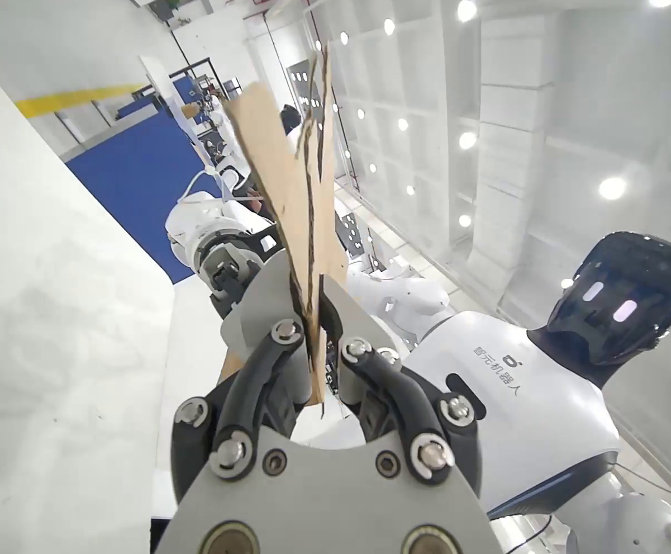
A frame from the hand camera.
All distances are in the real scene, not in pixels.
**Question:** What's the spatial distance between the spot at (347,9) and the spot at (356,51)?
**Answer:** 72 centimetres

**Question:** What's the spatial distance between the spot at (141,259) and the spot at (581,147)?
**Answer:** 490 centimetres

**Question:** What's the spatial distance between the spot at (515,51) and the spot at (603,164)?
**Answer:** 182 centimetres

